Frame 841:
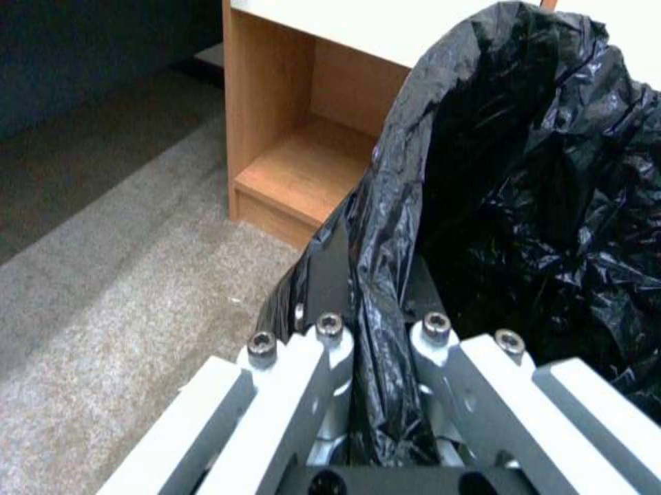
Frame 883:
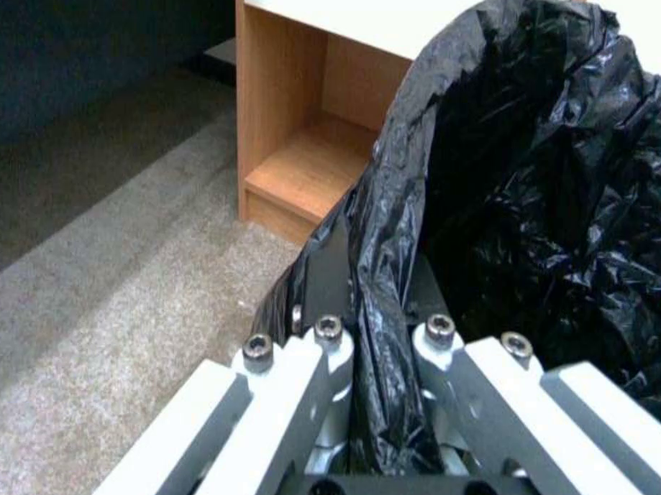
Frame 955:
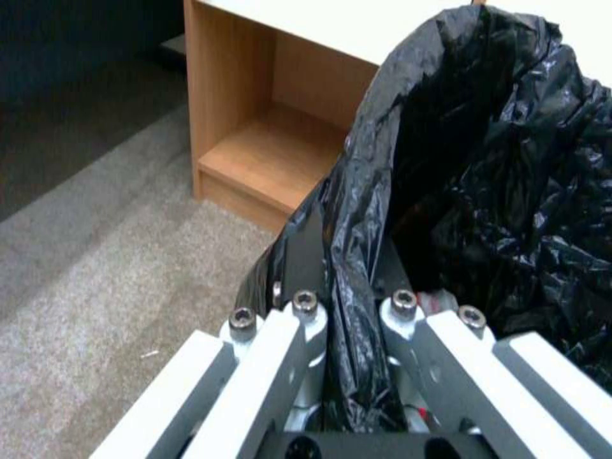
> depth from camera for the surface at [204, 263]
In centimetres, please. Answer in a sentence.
By my estimate, the surface at [204, 263] is 50.6 cm from the camera.
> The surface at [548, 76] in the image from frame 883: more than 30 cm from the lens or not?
Nope.
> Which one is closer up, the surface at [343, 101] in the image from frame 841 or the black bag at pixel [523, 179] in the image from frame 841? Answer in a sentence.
Looking at the surface at [343, 101] in the image from frame 841 and the black bag at pixel [523, 179] in the image from frame 841, what sits nearer the lens is the black bag at pixel [523, 179] in the image from frame 841.
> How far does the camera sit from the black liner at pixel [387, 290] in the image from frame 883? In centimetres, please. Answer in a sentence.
The camera sees the black liner at pixel [387, 290] in the image from frame 883 at a depth of 10.0 cm.
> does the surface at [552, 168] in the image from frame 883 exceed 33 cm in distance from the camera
Nope.
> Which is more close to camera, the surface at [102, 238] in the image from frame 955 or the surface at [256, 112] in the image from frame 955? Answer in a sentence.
Of the surface at [102, 238] in the image from frame 955 and the surface at [256, 112] in the image from frame 955, the camera is closer to the surface at [102, 238] in the image from frame 955.
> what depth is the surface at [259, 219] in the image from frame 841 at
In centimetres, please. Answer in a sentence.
The camera depth at the surface at [259, 219] in the image from frame 841 is 59.6 cm.
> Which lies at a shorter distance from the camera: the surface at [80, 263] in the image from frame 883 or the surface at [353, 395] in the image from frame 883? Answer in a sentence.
Out of the surface at [80, 263] in the image from frame 883 and the surface at [353, 395] in the image from frame 883, closest to the camera is the surface at [353, 395] in the image from frame 883.
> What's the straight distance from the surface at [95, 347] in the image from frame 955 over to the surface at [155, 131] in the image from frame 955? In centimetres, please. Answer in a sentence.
The Euclidean distance from the surface at [95, 347] in the image from frame 955 to the surface at [155, 131] in the image from frame 955 measures 44.9 cm.
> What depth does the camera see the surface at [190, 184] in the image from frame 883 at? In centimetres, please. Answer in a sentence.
The camera is separated from the surface at [190, 184] in the image from frame 883 by 66.8 cm.
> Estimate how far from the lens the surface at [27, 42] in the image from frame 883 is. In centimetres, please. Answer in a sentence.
The distance between the lens and the surface at [27, 42] in the image from frame 883 is 32.8 cm.
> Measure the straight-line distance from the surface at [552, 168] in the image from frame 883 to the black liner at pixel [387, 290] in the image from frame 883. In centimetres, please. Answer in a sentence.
distance from the surface at [552, 168] in the image from frame 883 to the black liner at pixel [387, 290] in the image from frame 883 is roughly 13.7 cm
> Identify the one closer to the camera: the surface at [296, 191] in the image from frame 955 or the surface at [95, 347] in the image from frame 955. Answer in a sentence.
In the comparison between the surface at [296, 191] in the image from frame 955 and the surface at [95, 347] in the image from frame 955, the closer to the camera is the surface at [95, 347] in the image from frame 955.
